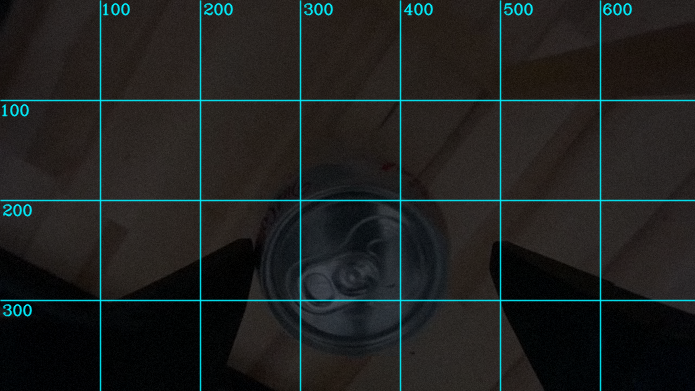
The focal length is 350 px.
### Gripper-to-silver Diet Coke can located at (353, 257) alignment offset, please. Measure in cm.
left 0.9 cm / up 0.9 cm

